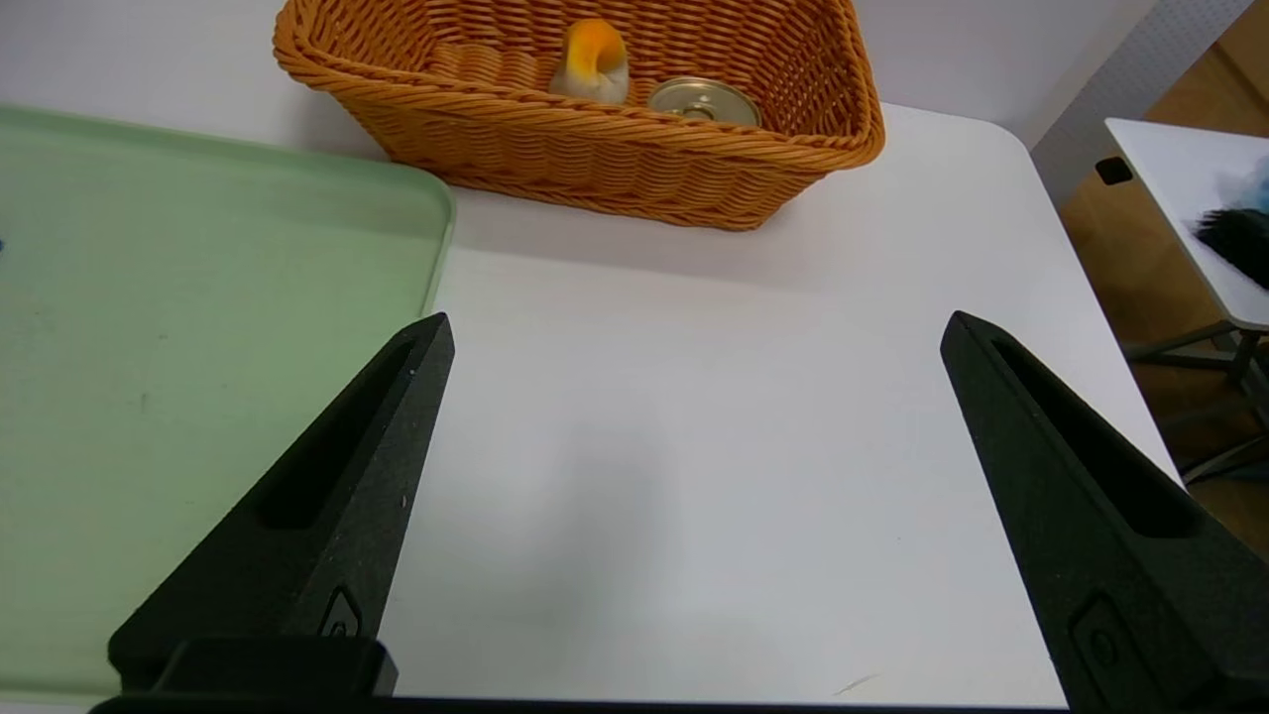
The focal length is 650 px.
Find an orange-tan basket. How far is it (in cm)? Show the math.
Position in the image: (610, 167)
Edges: (353, 115), (880, 115)
Span in pixels = 880 - 353 = 527 px
Physical span ~ 26.5 cm
Distance from the camera = focal length * physical span / span in pixels = 650 * 26.5 / 527 = 32.7 cm
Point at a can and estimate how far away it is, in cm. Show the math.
Position in the image: (694, 97)
Edges: (653, 92), (756, 105)
Span in pixels = sqrt((756 - 653)**2 + (105 - 92)**2) = 104 px
Physical span ~ 6.2 cm
Distance from the camera = focal length * physical span / span in pixels = 650 * 6.2 / 104 = 38.8 cm
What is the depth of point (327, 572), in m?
0.077
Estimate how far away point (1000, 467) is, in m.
0.105
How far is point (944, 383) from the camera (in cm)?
35.4
